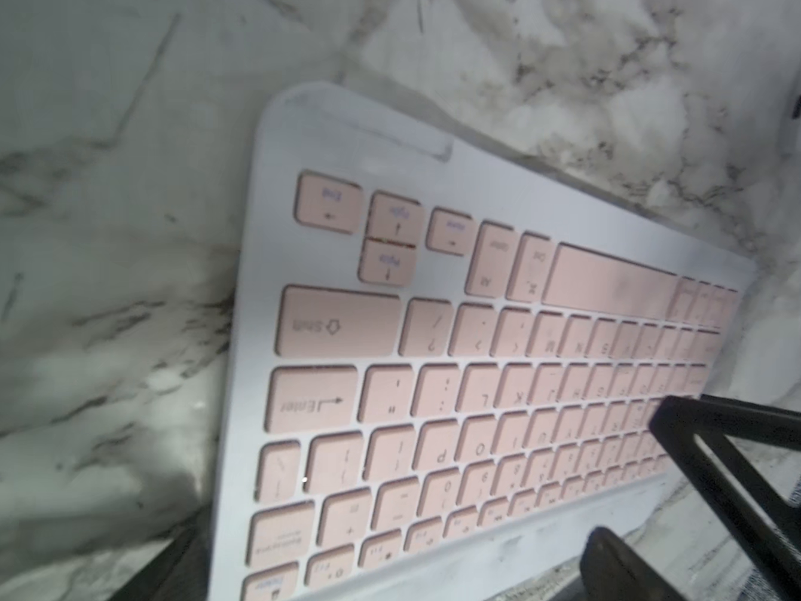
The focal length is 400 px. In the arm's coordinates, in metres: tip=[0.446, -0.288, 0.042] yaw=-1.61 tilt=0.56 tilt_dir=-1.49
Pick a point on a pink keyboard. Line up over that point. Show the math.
Pink keyboard: at (486, 390)
Going straight down, the gripper lands at: (349, 486)
Gap right in the image ~ 0.048 m
Gap up in the image ~ 0.015 m
Image right, in the arm's axes = (cos(yaw), sin(yaw)) = (cos(-1.61), sin(-1.61)) = (-0.039, -0.999)
Image up, in the arm's axes = (-sin(yaw), cos(yaw)) = (0.999, -0.039)
Move = gap right * image right + gap up * image up = 0.048 * (-0.039, -0.999) + 0.015 * (0.999, -0.039) = (0.013, -0.049) m
Target = tip + move = (0.446, -0.288) + (0.013, -0.049) = (0.459, -0.337) m
Distance to move = sqrt(0.013**2 + (-0.049)**2) = 0.051 m
Lined up already (within 0.02 m)? 0.051 >= 0.02, so no
